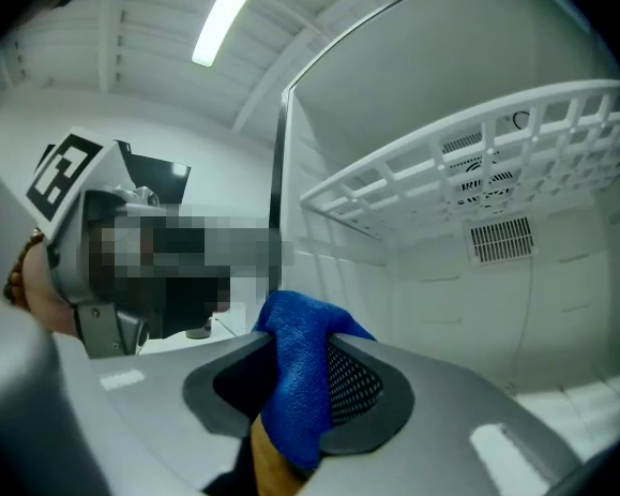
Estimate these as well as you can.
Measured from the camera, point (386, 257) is 0.255 meters away.
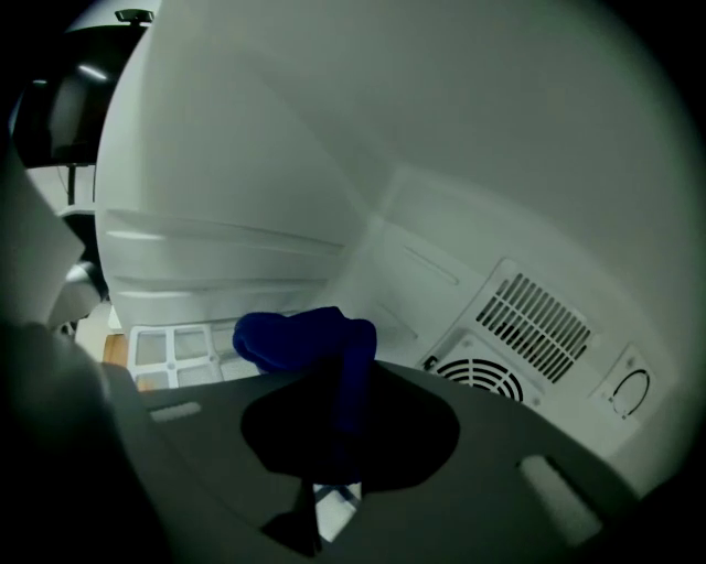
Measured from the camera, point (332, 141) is 0.093 meters away.
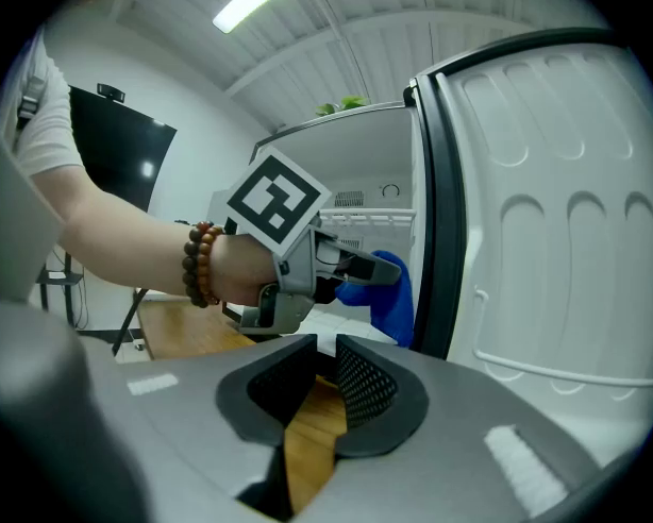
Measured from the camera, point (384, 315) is 0.185 meters away.
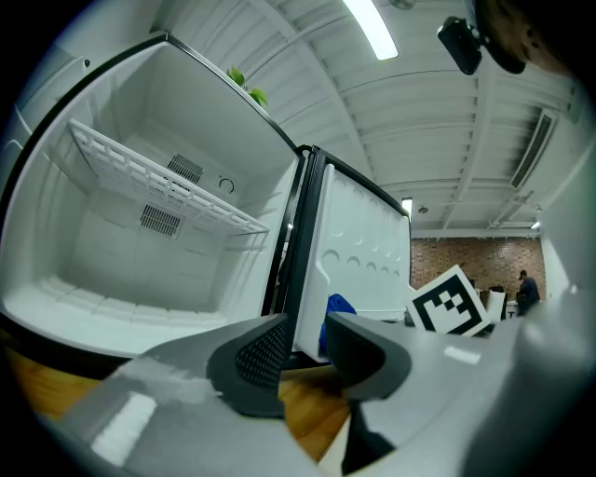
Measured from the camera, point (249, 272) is 0.258 meters away.
